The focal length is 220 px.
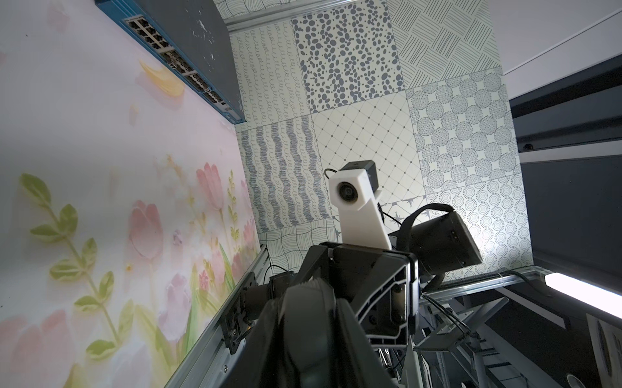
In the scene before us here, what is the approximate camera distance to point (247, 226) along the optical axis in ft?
2.151

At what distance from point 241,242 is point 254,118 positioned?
436 mm

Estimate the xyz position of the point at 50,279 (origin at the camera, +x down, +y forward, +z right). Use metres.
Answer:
(0.065, 0.167, -0.197)

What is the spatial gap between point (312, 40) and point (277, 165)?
1.457 feet

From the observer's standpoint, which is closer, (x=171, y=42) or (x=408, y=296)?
(x=408, y=296)

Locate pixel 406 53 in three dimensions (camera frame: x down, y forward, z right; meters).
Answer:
(-0.454, 0.780, 0.355)

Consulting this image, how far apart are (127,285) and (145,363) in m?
0.080

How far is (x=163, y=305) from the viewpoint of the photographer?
27.2cm

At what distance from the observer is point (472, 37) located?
0.774 metres

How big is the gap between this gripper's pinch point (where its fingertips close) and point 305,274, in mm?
98

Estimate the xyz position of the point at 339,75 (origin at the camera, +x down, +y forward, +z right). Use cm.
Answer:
(-38.6, 78.8, 11.6)

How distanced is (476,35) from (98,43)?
1056 millimetres

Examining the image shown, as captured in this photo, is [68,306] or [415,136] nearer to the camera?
[68,306]

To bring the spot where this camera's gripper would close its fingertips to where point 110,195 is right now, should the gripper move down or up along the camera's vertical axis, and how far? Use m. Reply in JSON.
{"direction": "up", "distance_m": 0.044}

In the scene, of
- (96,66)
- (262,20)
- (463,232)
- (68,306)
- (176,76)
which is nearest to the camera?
(68,306)

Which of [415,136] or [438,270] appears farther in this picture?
[415,136]

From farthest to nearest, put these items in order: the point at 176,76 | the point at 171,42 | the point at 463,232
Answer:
the point at 176,76
the point at 171,42
the point at 463,232

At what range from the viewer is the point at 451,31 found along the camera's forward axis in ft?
2.548

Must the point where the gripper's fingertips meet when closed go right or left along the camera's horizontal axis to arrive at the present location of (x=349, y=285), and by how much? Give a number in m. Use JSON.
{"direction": "right", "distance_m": 0.042}

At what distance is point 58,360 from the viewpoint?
162mm

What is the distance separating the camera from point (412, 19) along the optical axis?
78.0 cm

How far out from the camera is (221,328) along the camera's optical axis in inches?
15.29

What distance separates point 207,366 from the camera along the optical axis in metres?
0.329

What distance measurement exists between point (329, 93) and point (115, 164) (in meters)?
0.689

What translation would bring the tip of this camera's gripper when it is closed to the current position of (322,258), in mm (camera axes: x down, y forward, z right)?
(14, 120, 15)

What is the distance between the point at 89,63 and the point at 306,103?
0.627 m

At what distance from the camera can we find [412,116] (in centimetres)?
78.1
